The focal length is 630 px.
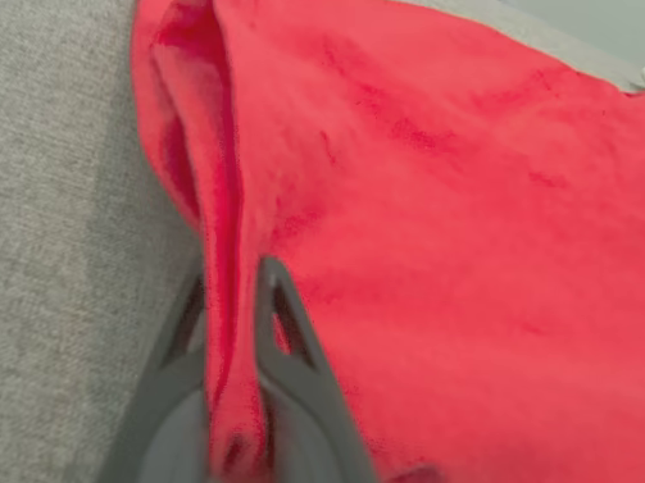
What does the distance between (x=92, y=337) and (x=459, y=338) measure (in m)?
0.08

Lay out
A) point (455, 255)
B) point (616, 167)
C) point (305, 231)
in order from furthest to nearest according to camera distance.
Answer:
1. point (616, 167)
2. point (455, 255)
3. point (305, 231)

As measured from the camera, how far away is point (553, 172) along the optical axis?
0.21m

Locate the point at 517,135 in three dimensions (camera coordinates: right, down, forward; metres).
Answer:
(0.063, -0.035, 0.217)

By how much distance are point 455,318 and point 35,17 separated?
0.433ft

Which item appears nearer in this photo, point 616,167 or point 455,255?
point 455,255

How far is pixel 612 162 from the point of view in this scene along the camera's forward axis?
235 millimetres

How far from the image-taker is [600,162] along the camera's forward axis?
231 millimetres

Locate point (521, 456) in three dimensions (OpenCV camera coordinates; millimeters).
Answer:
(39, 42, 130)

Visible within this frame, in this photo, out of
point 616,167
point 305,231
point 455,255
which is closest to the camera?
point 305,231

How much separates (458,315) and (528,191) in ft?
0.20

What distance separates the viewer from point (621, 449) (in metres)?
0.14

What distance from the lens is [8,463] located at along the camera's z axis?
0.10m

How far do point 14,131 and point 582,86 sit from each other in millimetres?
217

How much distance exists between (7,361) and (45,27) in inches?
3.74

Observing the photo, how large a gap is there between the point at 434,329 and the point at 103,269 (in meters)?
0.07

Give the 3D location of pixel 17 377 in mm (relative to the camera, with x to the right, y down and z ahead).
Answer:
(-54, 24, 105)

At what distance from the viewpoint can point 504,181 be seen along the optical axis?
0.19 metres

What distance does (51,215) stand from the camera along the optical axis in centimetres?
12.6

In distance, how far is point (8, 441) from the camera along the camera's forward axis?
0.10 metres

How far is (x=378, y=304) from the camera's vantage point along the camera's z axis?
142 millimetres

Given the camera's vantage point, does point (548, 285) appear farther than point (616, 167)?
No
